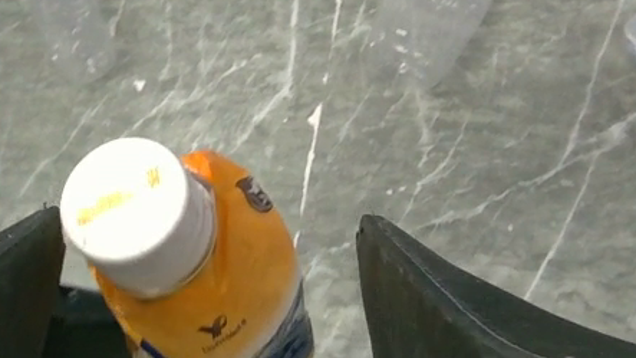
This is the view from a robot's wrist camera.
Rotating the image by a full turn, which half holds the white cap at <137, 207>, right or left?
Left

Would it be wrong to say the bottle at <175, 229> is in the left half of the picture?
No

